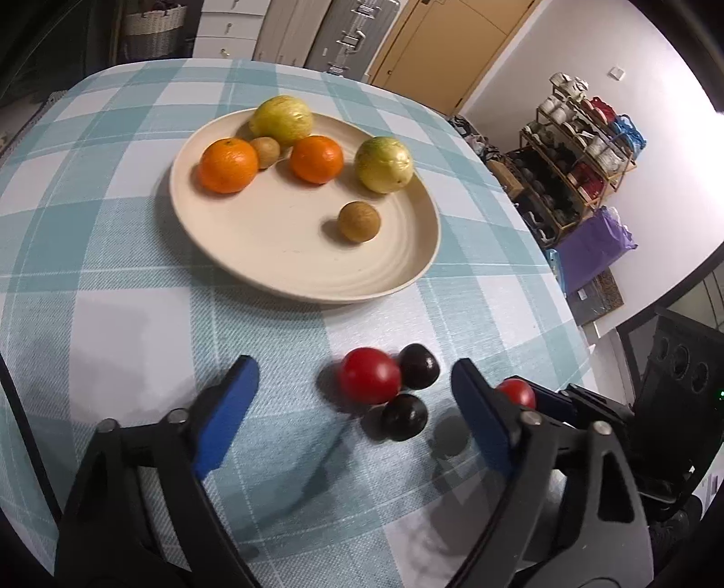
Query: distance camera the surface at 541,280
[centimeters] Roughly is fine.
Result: I'd say 30 centimeters.
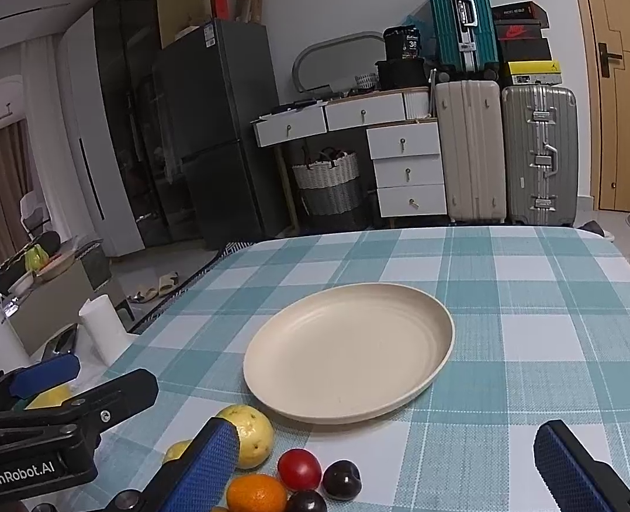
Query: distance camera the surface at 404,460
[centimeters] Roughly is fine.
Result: I'd say 21 centimeters.
